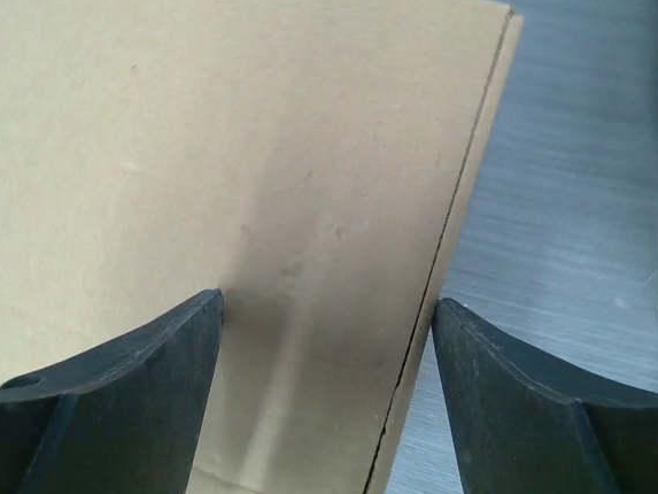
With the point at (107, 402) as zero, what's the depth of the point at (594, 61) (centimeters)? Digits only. 22.3
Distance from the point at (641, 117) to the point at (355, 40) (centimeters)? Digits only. 22.9
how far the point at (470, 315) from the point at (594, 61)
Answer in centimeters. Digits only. 26.7
